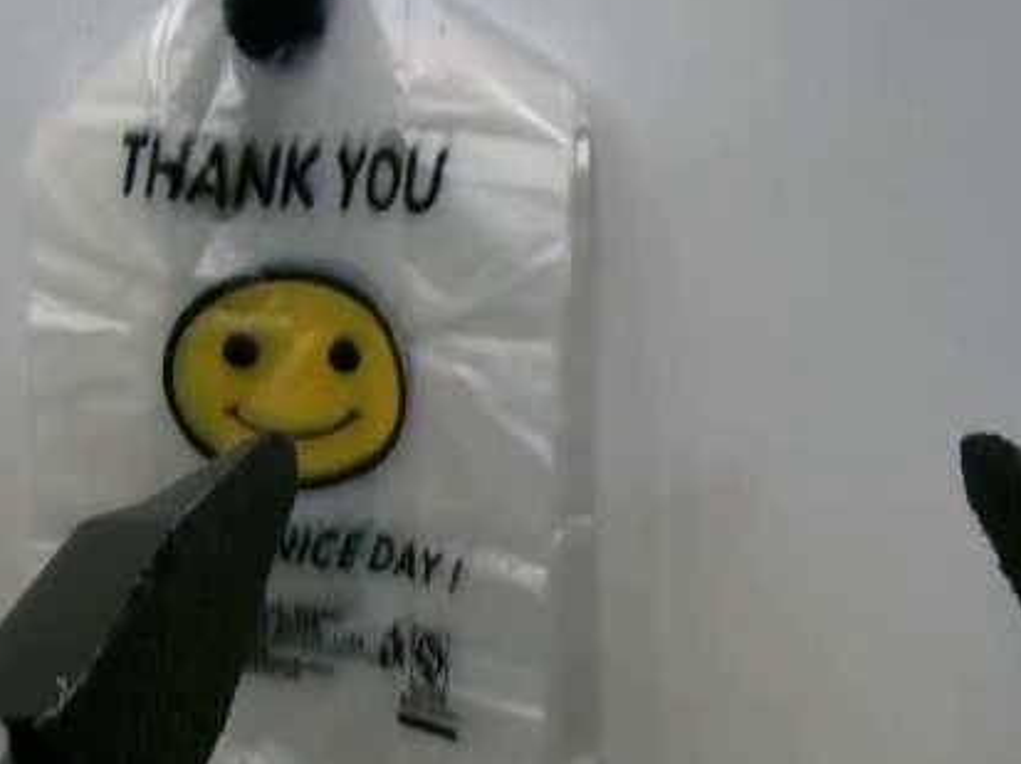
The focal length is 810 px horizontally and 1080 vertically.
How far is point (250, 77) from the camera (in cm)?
40.5
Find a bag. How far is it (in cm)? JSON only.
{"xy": [330, 438], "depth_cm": 42.9}
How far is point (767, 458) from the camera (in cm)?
41.8
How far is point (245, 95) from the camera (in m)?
0.41
